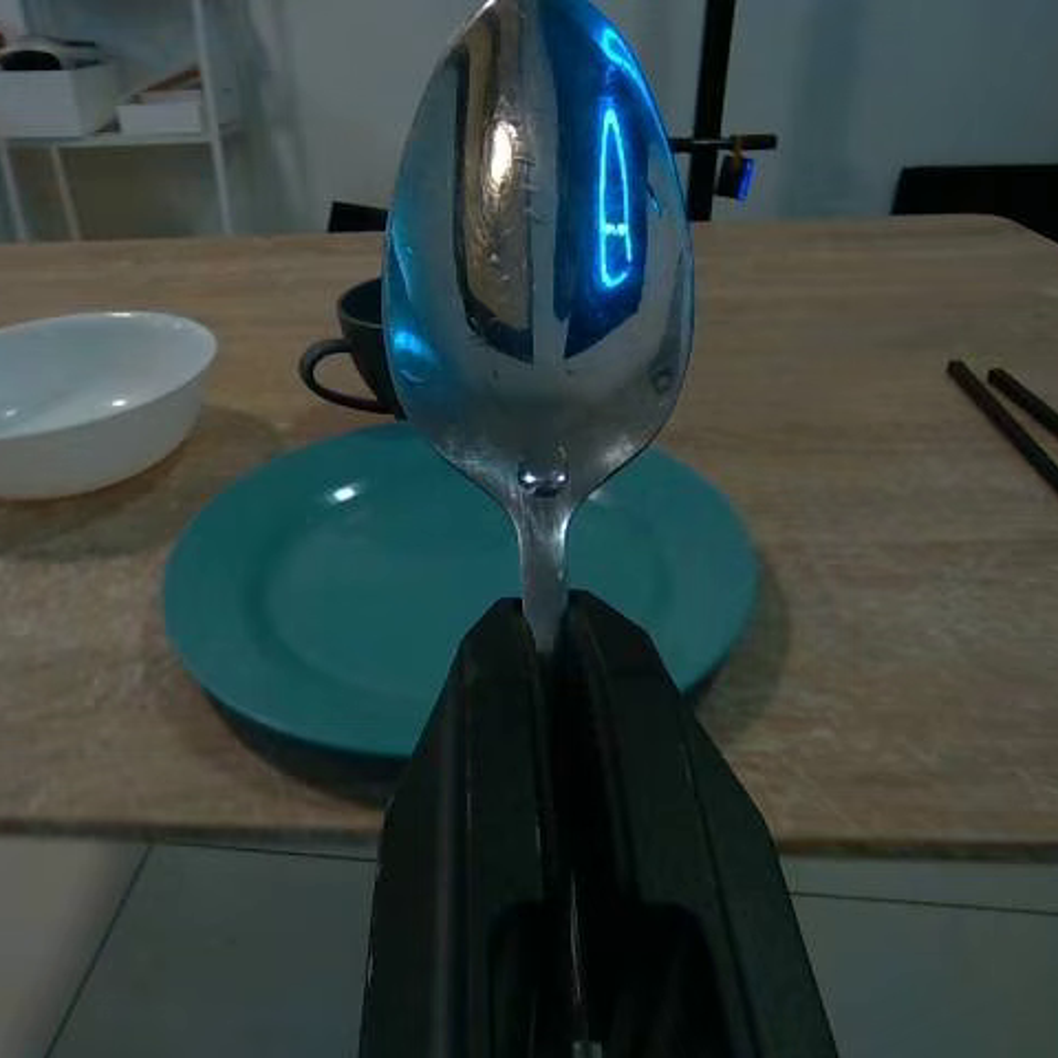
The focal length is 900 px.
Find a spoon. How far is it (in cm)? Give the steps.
Position in the image: (538, 254)
Edge pixels: (386, 328), (691, 328)
Size in the image = 691 - 386 = 305 px
Actual size ~ 4.3 cm
Depth = focal length * actual size / size in the image = 900 * 4.3 / 305 = 12.7 cm
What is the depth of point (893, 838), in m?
0.223
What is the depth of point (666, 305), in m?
0.121
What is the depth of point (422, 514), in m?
0.366
